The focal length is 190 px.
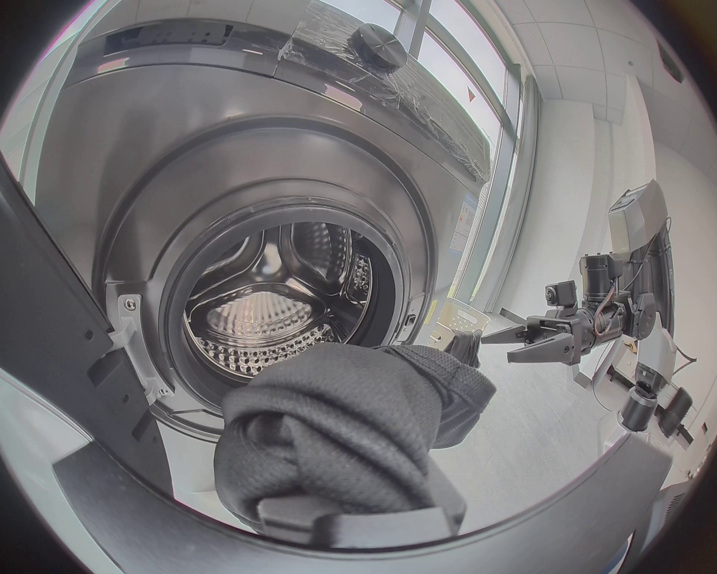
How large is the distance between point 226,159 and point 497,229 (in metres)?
2.197

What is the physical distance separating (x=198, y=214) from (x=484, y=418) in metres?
1.061

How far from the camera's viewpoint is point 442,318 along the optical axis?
99.4cm

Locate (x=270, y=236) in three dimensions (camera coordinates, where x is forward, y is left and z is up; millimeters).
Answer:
(411, 200, 114)

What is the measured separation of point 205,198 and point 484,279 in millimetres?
2206

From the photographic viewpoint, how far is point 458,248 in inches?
13.08

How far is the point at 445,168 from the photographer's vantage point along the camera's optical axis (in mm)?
230

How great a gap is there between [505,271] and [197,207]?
7.770ft

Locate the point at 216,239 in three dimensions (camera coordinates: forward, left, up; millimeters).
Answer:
(132, 114, 38)

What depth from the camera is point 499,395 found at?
0.788 m

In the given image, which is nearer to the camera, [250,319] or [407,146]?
[407,146]

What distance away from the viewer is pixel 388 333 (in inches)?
12.65

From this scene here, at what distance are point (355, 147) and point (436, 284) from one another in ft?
0.863

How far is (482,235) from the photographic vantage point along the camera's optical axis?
65.06 inches

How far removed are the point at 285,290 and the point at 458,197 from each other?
0.450m

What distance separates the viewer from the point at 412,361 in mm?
84

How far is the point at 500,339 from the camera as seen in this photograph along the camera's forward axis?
0.235 m

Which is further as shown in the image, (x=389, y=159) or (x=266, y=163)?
(x=389, y=159)

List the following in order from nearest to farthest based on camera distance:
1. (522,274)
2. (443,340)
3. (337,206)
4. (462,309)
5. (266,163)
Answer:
(266,163)
(337,206)
(443,340)
(462,309)
(522,274)

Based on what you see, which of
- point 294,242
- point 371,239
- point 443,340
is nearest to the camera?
point 371,239

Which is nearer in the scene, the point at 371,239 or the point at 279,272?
the point at 371,239

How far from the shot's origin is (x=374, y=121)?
15.2 centimetres

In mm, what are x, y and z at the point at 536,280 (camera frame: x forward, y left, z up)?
(1590, -1876, 72)
